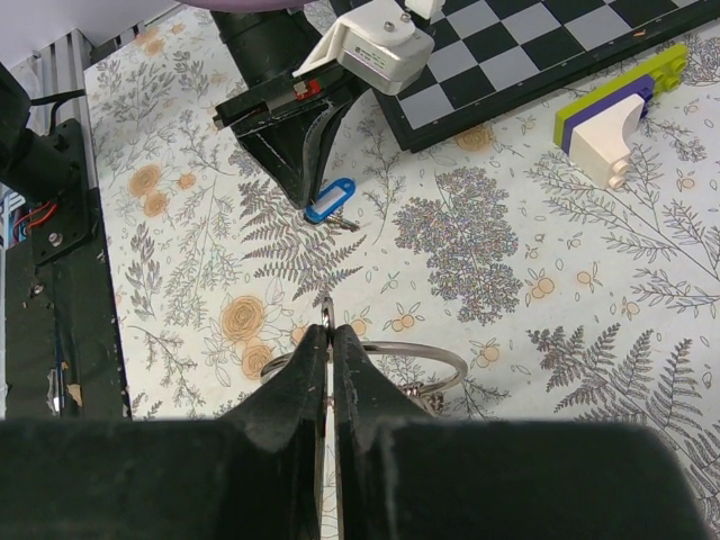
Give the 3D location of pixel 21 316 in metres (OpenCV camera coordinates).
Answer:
(-0.332, 0.046, 0.456)

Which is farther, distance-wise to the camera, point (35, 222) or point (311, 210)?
point (35, 222)

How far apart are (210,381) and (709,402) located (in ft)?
1.065

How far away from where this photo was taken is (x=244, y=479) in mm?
32

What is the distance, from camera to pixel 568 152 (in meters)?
0.368

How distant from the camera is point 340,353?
0.115m

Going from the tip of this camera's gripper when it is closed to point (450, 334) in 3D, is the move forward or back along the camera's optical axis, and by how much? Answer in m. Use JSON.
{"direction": "forward", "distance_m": 0.188}

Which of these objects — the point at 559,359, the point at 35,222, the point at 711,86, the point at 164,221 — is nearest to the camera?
the point at 559,359

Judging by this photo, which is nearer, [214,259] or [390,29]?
[390,29]

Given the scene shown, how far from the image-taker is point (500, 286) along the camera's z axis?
0.342m

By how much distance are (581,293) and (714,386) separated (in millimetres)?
87

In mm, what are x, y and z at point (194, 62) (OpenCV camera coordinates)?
(-196, -245, 564)

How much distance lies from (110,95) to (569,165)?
0.532 meters

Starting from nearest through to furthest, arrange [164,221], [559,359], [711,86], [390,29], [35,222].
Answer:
1. [390,29]
2. [559,359]
3. [711,86]
4. [164,221]
5. [35,222]

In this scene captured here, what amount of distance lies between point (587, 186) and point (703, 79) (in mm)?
120

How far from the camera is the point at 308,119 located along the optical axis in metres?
0.328

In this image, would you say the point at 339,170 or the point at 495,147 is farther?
the point at 339,170

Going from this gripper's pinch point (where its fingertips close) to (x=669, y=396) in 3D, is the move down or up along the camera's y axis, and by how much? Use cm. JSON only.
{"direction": "down", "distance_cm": 5.3}

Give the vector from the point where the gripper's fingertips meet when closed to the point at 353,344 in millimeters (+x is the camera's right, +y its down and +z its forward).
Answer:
(8, -1, -26)

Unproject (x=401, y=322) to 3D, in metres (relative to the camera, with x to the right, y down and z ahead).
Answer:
(0.029, 0.037, 0.350)

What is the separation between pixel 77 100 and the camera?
60.0 cm

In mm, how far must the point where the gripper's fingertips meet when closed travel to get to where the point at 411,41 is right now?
192

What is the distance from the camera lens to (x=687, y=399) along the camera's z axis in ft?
0.928

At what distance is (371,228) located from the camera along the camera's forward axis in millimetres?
391

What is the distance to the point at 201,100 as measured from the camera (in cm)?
52.8

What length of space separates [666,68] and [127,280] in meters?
0.467

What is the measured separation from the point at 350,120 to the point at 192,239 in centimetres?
18.2
